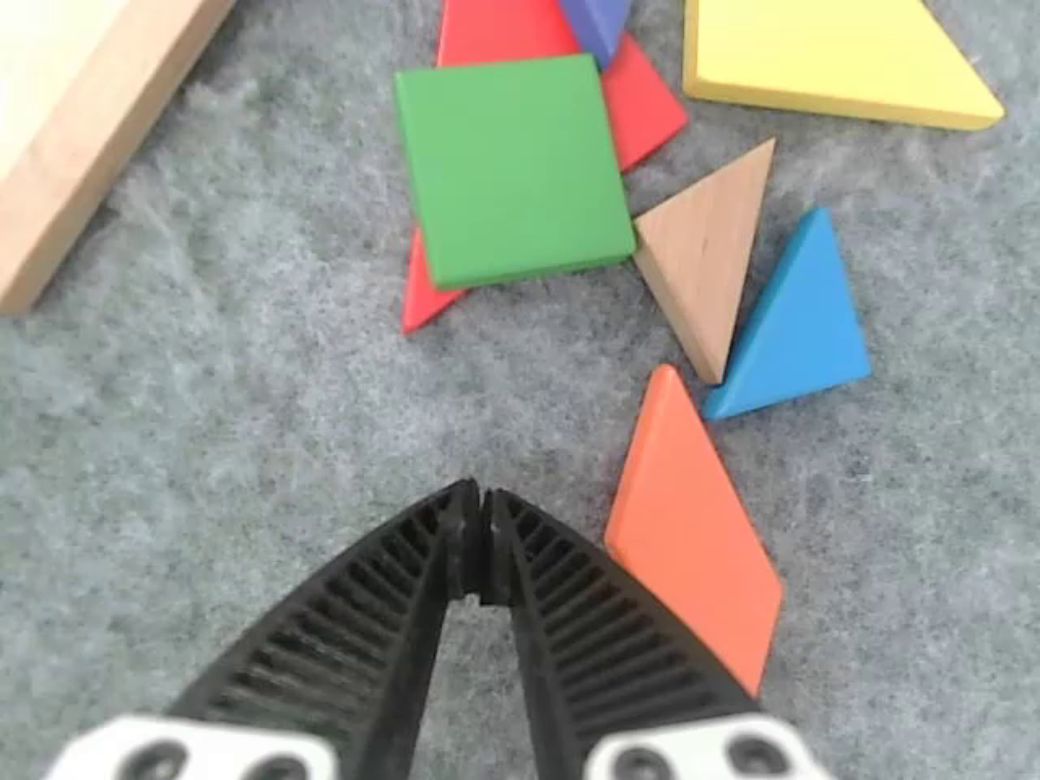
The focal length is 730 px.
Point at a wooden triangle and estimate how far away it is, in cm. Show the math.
Pixel: (714, 242)
Edge pixels: (638, 238), (748, 262)
Size in the image = √((748 - 638)² + (262 - 238)²) = 113 px
True size ≈ 2.2 cm
Distance = focal length × true size / size in the image = 730 × 2.2 / 113 = 14.2 cm
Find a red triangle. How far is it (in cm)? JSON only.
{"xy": [626, 90], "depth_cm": 13.7}
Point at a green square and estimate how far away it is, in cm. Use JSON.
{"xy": [512, 161], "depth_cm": 12.3}
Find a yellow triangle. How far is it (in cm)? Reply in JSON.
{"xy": [821, 57], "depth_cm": 14.5}
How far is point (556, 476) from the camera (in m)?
0.139
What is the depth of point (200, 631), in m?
0.125
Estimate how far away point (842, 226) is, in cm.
15.4
